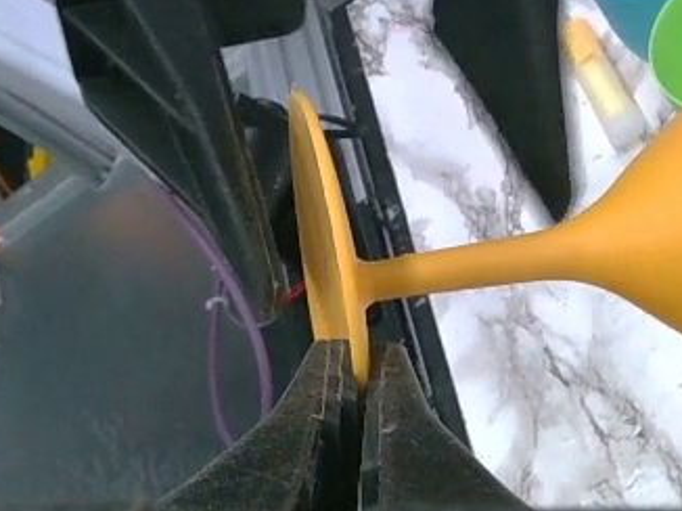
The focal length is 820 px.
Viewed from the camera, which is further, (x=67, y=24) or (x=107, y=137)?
(x=107, y=137)

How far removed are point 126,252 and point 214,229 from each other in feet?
2.211

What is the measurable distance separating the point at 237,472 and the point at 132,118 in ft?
0.400

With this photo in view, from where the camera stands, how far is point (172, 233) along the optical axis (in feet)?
2.589

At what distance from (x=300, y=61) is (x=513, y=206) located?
310mm

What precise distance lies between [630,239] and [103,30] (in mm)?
117

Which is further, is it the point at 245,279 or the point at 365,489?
the point at 245,279

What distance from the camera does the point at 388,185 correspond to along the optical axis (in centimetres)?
64.5

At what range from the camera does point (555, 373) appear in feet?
1.605

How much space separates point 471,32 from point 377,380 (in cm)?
11.0

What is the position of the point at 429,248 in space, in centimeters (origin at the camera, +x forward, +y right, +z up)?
(59.2, 6.5, 0.5)

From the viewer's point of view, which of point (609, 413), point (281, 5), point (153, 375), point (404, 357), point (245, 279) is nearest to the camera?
point (404, 357)

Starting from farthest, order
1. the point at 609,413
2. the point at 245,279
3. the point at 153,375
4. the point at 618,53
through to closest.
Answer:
the point at 153,375
the point at 618,53
the point at 609,413
the point at 245,279

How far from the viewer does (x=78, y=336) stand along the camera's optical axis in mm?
808

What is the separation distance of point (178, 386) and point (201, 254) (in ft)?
0.408

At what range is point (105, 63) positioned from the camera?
0.193 meters

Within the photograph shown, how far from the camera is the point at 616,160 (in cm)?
52.7

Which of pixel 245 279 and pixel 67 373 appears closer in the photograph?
pixel 245 279

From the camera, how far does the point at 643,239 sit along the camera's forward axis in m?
0.152

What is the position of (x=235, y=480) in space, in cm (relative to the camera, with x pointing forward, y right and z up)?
(8.4, -1.1, -2.3)

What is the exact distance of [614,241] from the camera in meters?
0.154

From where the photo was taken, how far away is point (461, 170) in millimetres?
606

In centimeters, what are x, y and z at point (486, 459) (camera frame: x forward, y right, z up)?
(49.3, 8.8, -12.4)
